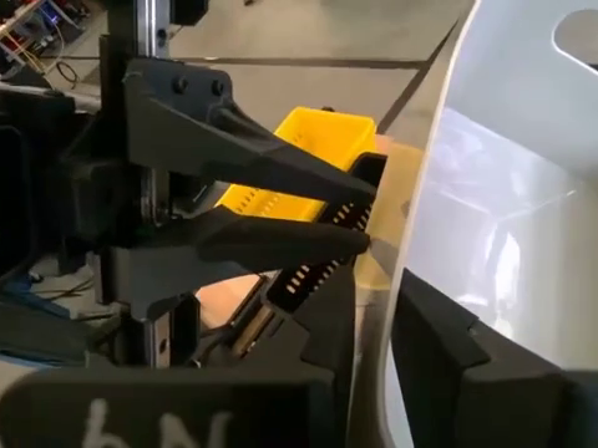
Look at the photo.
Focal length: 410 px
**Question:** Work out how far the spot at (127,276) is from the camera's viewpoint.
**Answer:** 0.149 m

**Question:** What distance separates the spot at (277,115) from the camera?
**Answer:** 2.472 m

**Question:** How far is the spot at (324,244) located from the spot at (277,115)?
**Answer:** 2.420 m

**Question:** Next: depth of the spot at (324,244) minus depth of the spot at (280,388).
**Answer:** 0.116 m

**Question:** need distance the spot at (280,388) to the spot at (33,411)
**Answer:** 0.022 m

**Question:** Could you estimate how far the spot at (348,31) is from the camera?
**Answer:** 2.648 m

